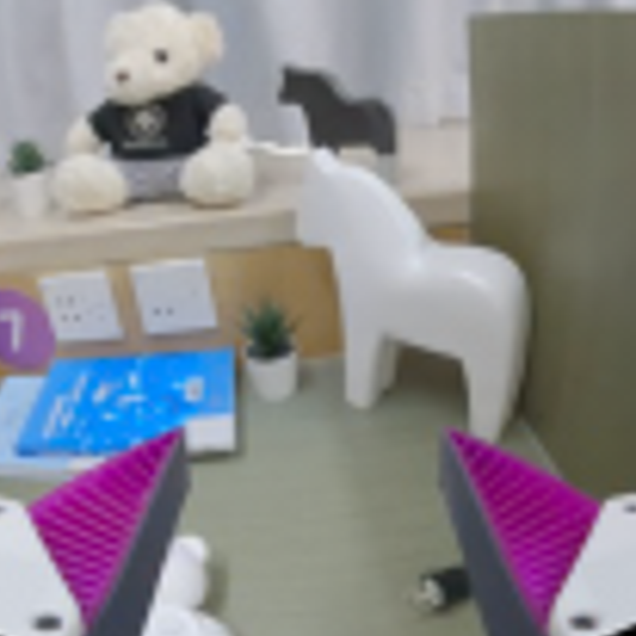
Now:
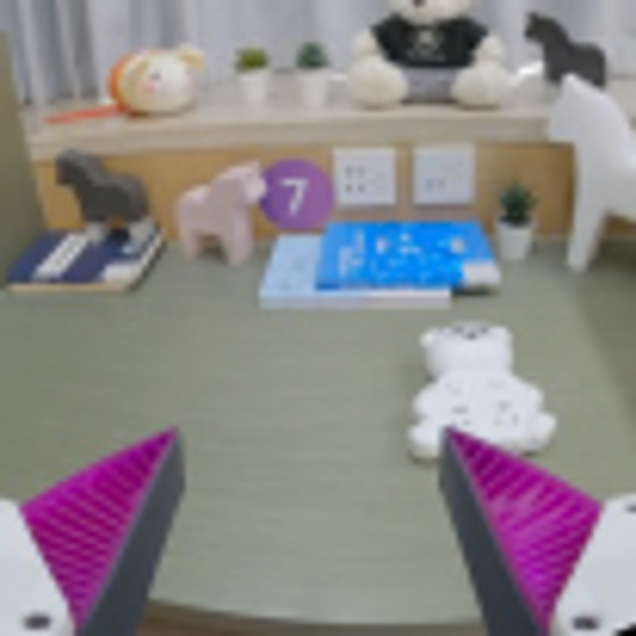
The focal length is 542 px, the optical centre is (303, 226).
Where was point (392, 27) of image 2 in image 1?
[107, 111]
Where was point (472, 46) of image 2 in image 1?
[205, 122]
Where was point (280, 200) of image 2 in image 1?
[1, 336]
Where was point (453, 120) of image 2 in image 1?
[181, 225]
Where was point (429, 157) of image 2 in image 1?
[150, 277]
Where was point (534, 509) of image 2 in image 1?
on the gripper
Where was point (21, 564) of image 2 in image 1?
on the gripper
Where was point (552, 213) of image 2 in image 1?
[330, 327]
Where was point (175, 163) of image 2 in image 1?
out of view
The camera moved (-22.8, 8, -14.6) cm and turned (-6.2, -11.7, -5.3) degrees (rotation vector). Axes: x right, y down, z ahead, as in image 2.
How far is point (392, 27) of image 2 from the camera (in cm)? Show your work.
In image 1: (107, 111)
Lens distortion: too large to triangulate
Depth ≈ 79.0 cm
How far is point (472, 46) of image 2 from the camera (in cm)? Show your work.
In image 1: (205, 122)
Lens distortion: too large to triangulate
Depth ≈ 75.7 cm
